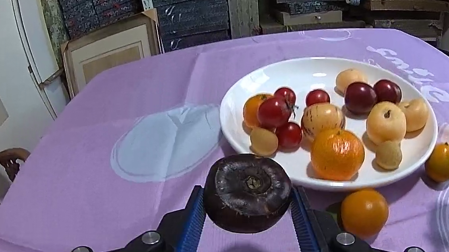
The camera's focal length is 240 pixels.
Input: Tapping the small red cherry tomato at column 288, row 134 on its left side as the camera sees it: will that move the small red cherry tomato at column 288, row 134 away from the pale yellow round fruit at column 386, row 123?
Output: no
Input: If a crop box centered on the pale yellow round fruit at column 386, row 123 were slid until it was centered on the small red cherry tomato at column 288, row 134, would it slide left or right?
Output: left
Input: In a right-to-left scan of the image, is the white plate at column 304, row 75 met after or before the midpoint?
Output: before
